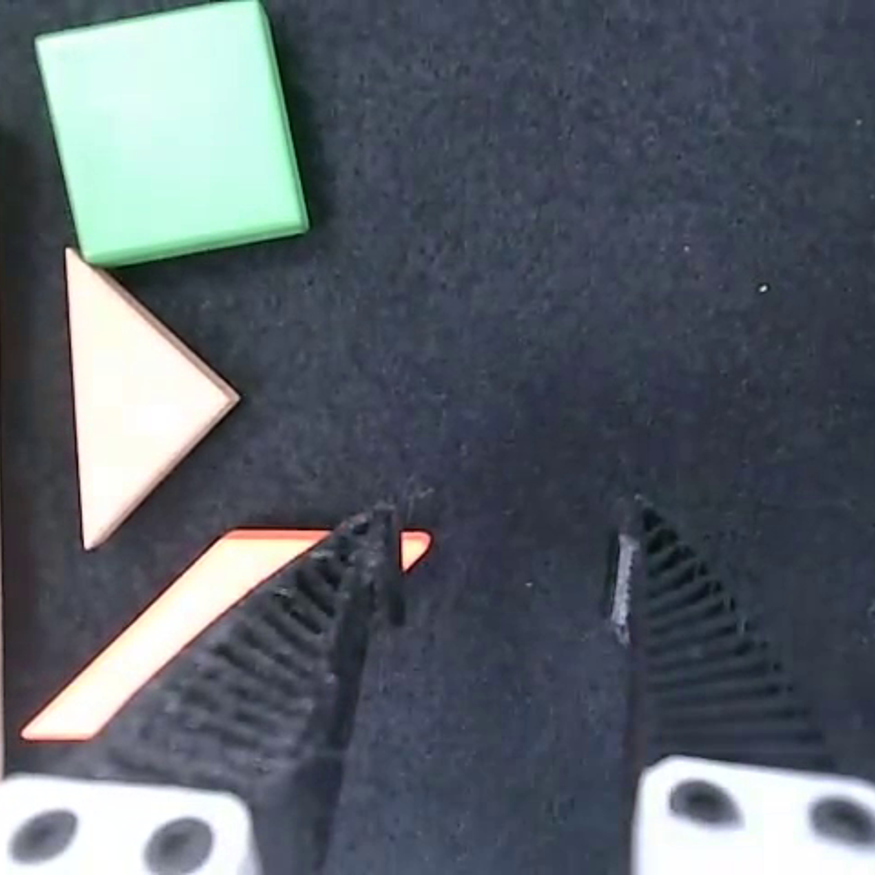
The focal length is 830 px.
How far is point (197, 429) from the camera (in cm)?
13.7
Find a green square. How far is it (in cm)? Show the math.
Location: (170, 123)
Edge pixels: (61, 156), (284, 112)
Apparent size = √((284 − 61)² + (156 − 112)²) = 227 px
True size ≈ 3.6 cm
Depth = focal length × true size ÷ apparent size = 830 × 3.6 ÷ 227 = 13.2 cm
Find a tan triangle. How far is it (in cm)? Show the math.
Location: (150, 400)
Edge pixels: (76, 399), (232, 389)
Apparent size = √((232 − 76)² + (399 − 389)²) = 156 px
True size ≈ 2.5 cm
Depth = focal length × true size ÷ apparent size = 830 × 2.5 ÷ 156 = 13.3 cm
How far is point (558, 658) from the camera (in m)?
0.152
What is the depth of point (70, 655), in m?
0.147
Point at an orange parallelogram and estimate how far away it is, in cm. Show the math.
Location: (247, 556)
Edge pixels: (36, 740), (280, 531)
Apparent size = √((280 − 36)² + (740 − 531)²) = 321 px
True size ≈ 5.5 cm
Depth = focal length × true size ÷ apparent size = 830 × 5.5 ÷ 321 = 14.2 cm
